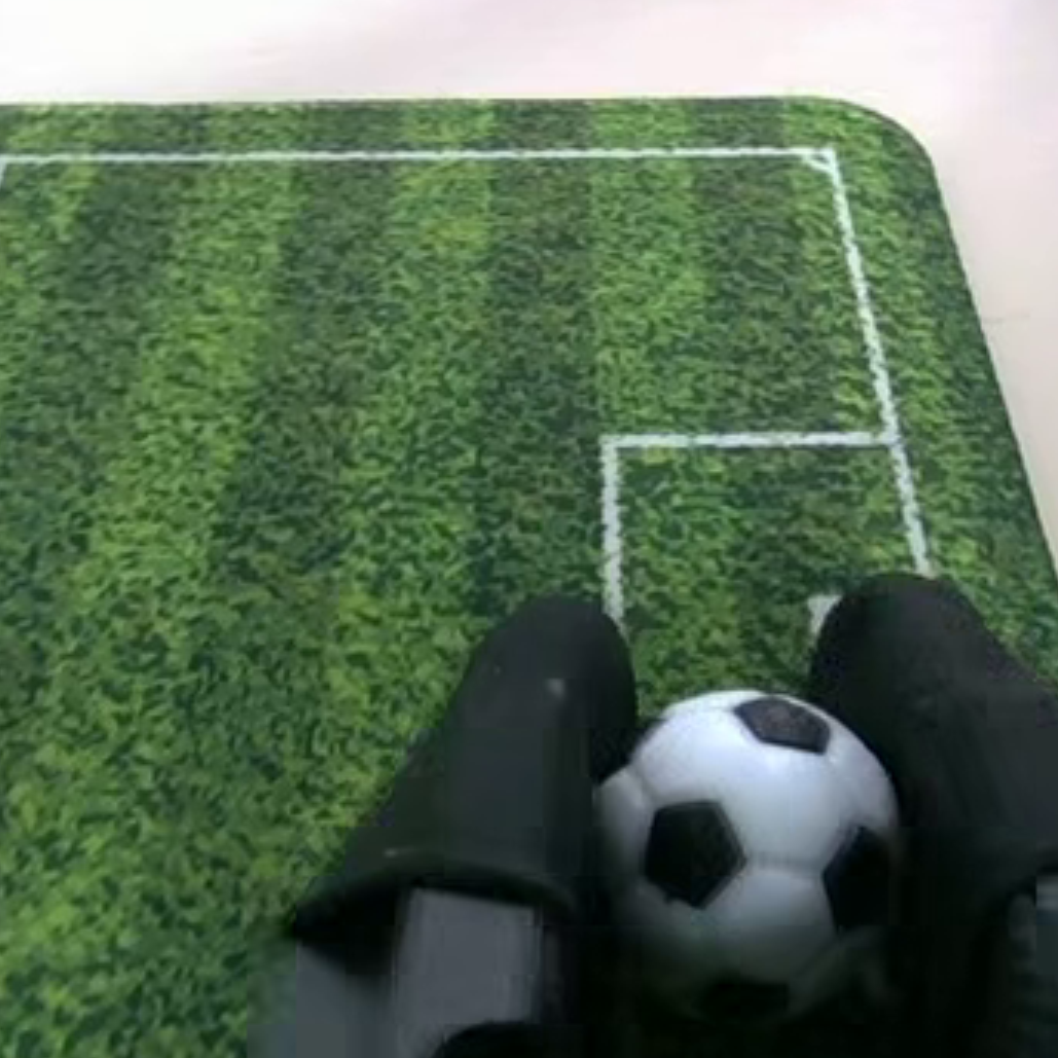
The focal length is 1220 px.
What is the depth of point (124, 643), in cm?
10.8
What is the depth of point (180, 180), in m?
0.16
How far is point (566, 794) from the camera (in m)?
0.07
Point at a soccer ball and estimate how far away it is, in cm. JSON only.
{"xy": [748, 849], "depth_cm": 7.4}
